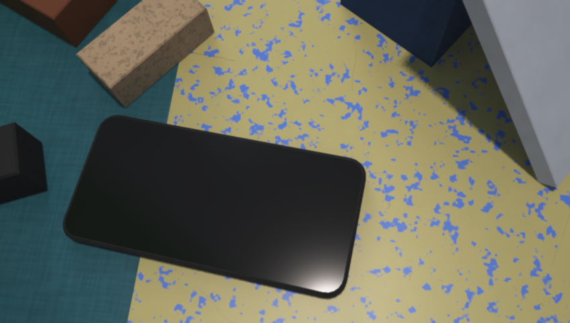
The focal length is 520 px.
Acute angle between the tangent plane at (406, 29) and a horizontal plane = 90 degrees
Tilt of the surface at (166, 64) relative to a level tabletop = 90 degrees
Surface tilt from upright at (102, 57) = 90 degrees
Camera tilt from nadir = 21 degrees
